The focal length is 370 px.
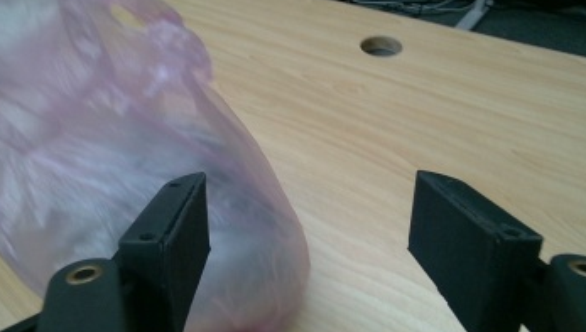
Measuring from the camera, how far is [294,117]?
0.361m

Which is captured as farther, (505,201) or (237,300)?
(505,201)

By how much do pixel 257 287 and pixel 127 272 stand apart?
117mm

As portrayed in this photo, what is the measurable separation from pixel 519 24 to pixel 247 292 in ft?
6.704

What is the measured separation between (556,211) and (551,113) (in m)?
0.121

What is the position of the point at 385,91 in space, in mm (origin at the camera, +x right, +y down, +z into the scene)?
(95, -76, 383)

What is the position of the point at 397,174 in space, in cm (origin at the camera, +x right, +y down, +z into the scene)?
(8.6, 0.7, 30.7)

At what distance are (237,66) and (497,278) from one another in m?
0.394

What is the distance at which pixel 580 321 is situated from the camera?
0.054 meters

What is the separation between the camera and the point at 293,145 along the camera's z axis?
1.093ft

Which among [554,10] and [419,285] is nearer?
[419,285]

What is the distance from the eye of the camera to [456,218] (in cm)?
8.3

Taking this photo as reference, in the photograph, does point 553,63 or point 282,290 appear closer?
point 282,290

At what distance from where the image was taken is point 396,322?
22.5 cm

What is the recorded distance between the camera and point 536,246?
69mm

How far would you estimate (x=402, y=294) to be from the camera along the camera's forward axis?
23.8 centimetres

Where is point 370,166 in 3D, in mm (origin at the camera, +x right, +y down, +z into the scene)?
(65, 0, 314)

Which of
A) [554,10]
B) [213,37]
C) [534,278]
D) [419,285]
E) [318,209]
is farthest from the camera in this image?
[554,10]

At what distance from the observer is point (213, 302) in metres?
0.167

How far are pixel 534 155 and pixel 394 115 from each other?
122 millimetres

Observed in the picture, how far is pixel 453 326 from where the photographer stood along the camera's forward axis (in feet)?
0.732

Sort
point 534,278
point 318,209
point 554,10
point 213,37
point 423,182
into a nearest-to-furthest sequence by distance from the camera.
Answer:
point 534,278 < point 423,182 < point 318,209 < point 213,37 < point 554,10

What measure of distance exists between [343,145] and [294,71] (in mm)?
128
